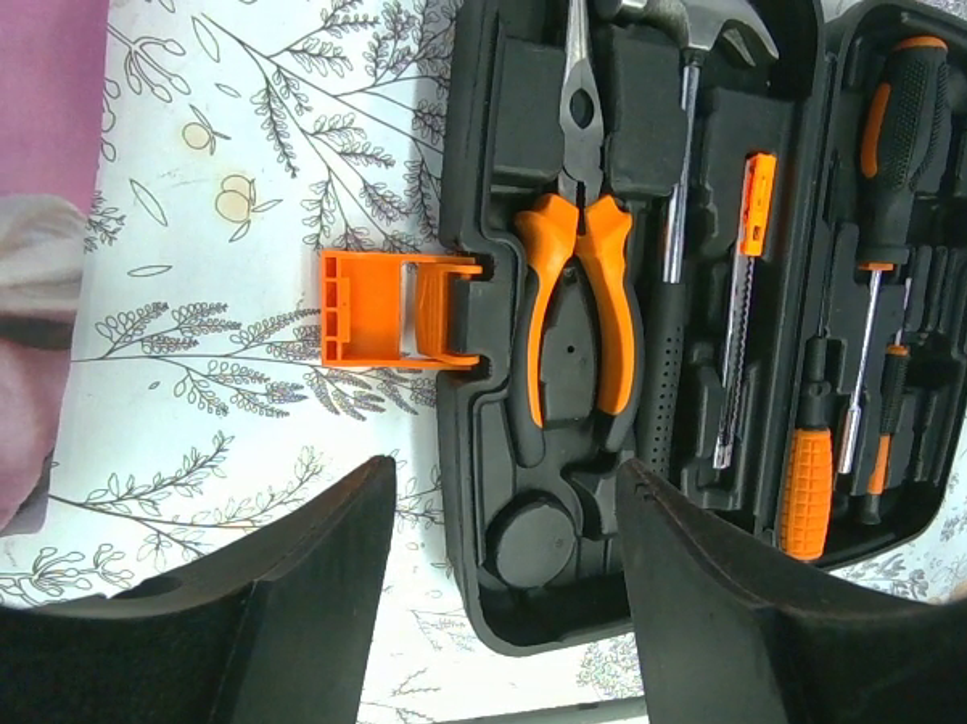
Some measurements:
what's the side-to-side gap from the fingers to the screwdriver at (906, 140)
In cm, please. Approximately 17.2 centimeters right.
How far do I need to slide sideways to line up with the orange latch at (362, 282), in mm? 45 millimeters left, approximately.
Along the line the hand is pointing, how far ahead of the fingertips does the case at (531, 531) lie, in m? Around 0.029 meters to go.
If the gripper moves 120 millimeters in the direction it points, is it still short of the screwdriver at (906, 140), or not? Yes
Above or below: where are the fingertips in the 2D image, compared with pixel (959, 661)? The fingertips appear above pixel (959, 661) in the 2D image.
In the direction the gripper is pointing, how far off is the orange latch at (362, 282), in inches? It's 2.8 inches.
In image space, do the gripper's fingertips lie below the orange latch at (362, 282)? Yes.
